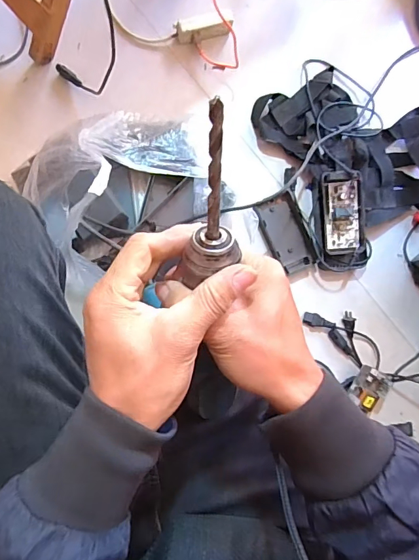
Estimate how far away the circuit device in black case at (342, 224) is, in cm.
86.0
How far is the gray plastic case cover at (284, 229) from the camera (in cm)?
87.7
